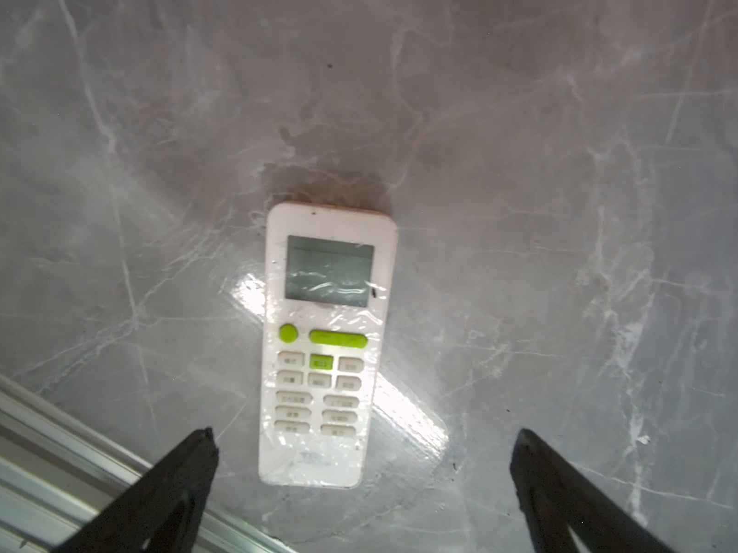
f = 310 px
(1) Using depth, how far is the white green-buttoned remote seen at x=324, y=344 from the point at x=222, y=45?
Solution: approx. 12.4 centimeters
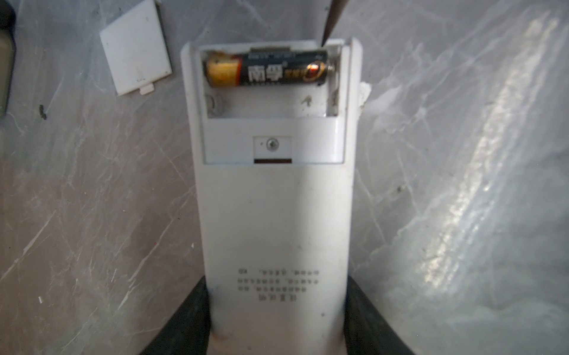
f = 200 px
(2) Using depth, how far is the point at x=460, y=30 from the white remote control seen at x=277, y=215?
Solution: approx. 8.7 centimeters
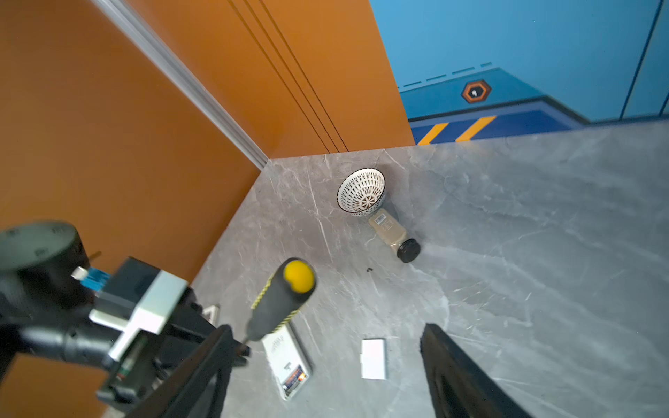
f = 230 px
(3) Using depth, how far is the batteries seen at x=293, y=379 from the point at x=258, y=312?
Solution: approx. 33.3 centimeters
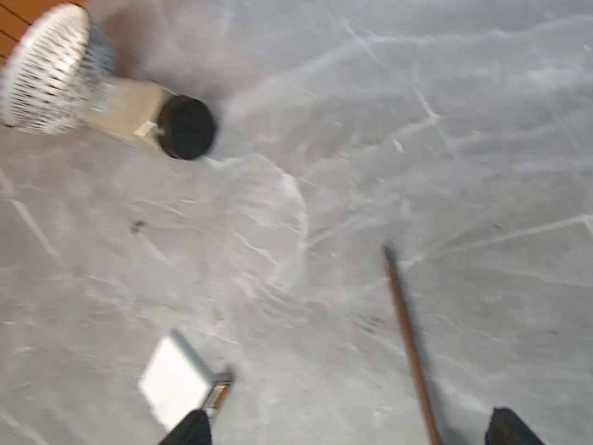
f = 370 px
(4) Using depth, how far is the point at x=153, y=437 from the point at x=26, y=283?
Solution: approx. 21.2 centimeters
